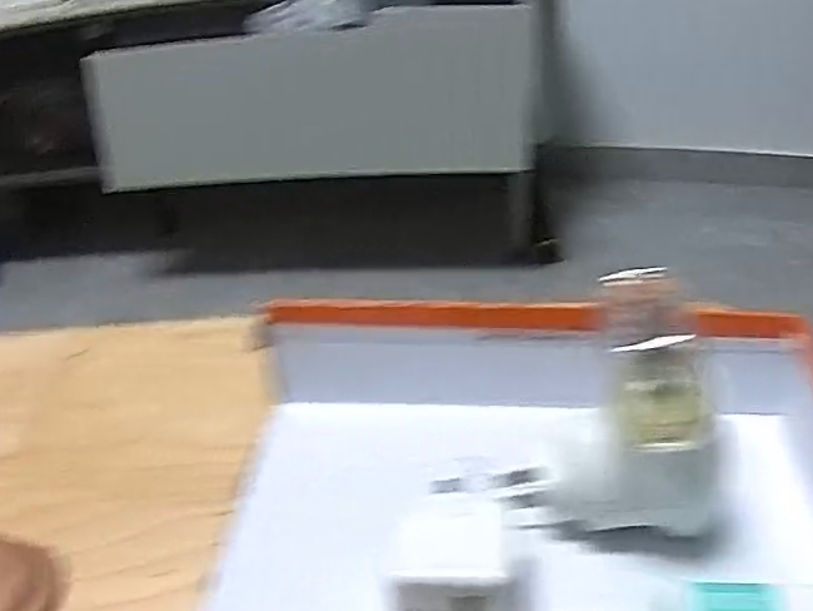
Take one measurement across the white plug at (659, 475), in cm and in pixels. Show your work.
True size: about 5.9 cm
Opposite edges: (550, 467), (721, 480)
Apparent size = sqrt((721 - 550)^2 + (480 - 467)^2) = 171 px
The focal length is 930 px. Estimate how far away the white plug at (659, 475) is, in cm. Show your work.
Distance from the camera = focal length * true size / apparent size = 930 * 5.9 / 171 = 32.1 cm
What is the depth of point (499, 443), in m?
0.380
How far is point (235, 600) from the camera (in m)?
0.318
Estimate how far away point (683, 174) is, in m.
1.710
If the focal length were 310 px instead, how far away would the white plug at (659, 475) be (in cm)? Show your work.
Distance from the camera = focal length * true size / apparent size = 310 * 5.9 / 171 = 10.7 cm
